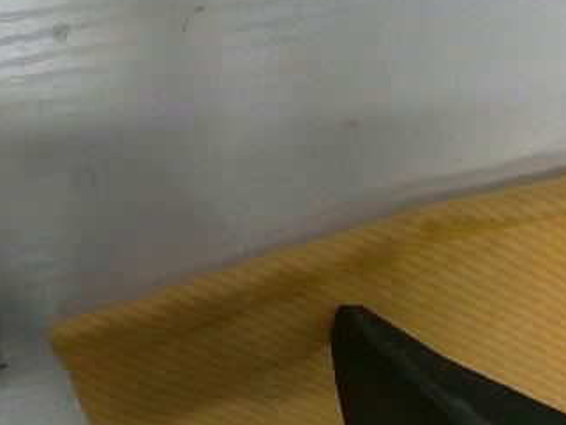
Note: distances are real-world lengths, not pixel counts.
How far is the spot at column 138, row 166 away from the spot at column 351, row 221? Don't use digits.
Two inches
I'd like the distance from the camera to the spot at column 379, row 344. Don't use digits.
Five inches
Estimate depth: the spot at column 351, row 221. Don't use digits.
Six inches
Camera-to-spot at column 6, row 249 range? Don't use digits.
Five inches
